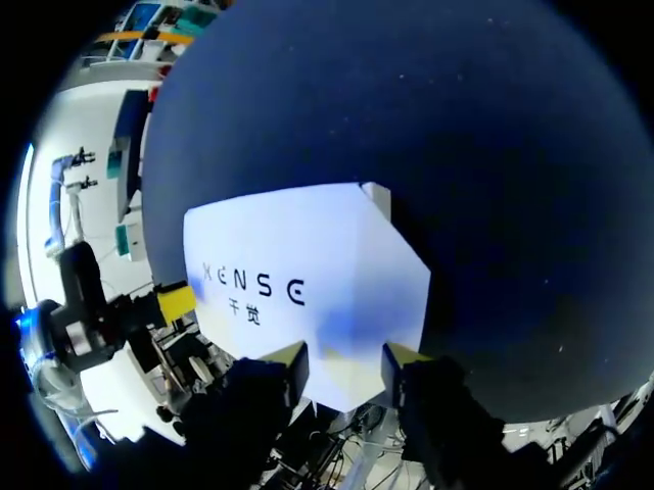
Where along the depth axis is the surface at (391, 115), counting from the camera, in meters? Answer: About 0.113 meters.
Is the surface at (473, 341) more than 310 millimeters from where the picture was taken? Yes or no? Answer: No
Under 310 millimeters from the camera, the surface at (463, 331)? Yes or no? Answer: Yes
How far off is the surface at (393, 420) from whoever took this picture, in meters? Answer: Somewhere near 0.854 meters.
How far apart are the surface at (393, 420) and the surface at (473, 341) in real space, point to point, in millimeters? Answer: Straight line: 1064 millimeters.
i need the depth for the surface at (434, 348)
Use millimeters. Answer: Roughly 138 millimeters.
